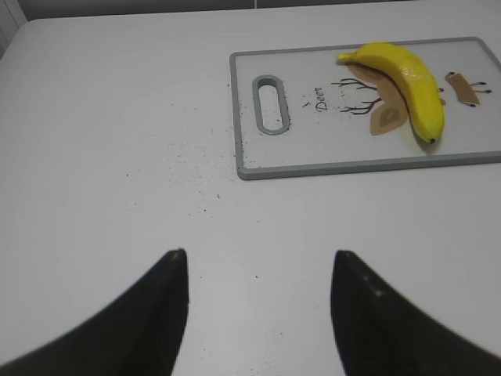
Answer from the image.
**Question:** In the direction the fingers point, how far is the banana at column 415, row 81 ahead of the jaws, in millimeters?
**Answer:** ~354 mm

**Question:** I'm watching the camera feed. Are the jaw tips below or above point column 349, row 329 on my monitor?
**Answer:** above

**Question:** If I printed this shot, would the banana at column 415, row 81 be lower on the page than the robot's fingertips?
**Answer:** no

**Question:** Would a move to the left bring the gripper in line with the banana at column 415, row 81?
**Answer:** no

